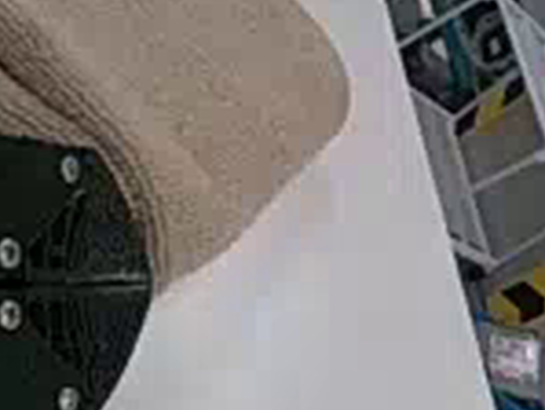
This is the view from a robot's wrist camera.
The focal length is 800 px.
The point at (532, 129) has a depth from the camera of 227 cm.
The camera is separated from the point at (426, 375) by 34 cm.
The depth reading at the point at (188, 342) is 27 cm.
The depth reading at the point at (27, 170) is 18 cm.
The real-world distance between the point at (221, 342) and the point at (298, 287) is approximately 5 cm.
